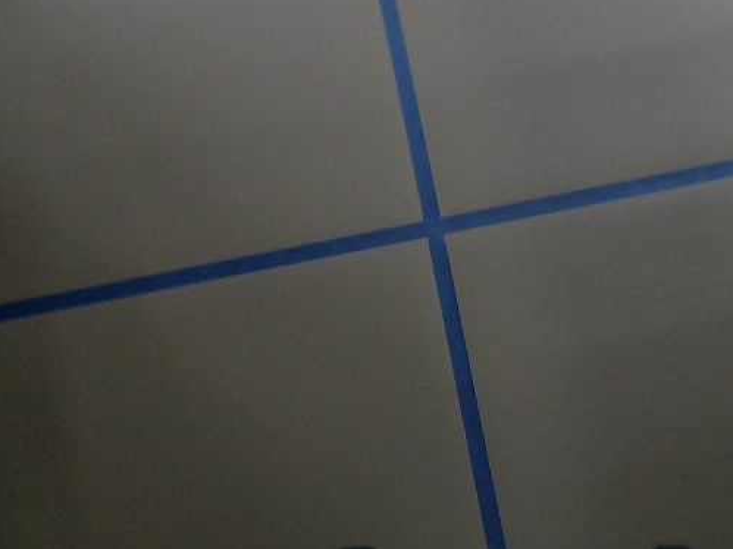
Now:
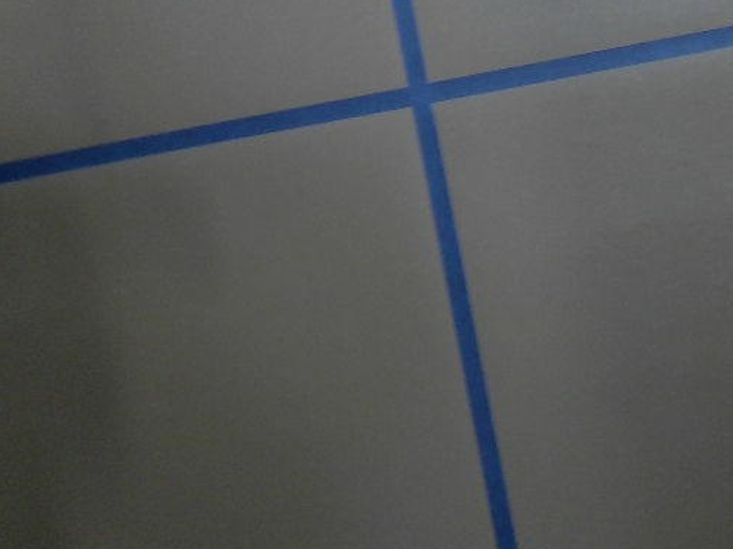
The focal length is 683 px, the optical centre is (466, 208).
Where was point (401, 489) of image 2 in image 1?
out of view
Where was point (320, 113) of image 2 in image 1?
[349, 244]
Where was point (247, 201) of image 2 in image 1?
[284, 321]
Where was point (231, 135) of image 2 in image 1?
[271, 264]
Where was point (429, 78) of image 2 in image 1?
[442, 214]
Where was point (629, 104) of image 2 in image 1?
[611, 234]
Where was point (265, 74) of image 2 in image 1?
[301, 211]
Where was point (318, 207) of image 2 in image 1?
[346, 326]
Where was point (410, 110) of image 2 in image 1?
[425, 241]
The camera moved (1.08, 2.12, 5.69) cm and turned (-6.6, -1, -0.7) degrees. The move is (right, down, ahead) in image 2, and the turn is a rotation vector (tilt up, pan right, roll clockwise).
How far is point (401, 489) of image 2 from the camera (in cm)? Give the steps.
Same point in image 1: out of view, so can't triangulate
Depth by eye ≈ 33.3 cm
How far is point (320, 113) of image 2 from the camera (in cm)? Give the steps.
Same point in image 1: (349, 244)
Lens distortion: small
With the camera's turn undone = (349, 244) rotated by (6.6, 1, 0.7) degrees = (361, 164)
Shift in y = 164 - 113 = 51 px
Pixels from centre = 164 - 208 = -44 px
Depth = (focal length × move down - pixels from centre × move ahead) / shift = (683 × 2.12 - (-44) × 5.69) / 51 = (1447.96 - (-250.36)) / 51 = 1698.32 / 51 = 33.3 cm
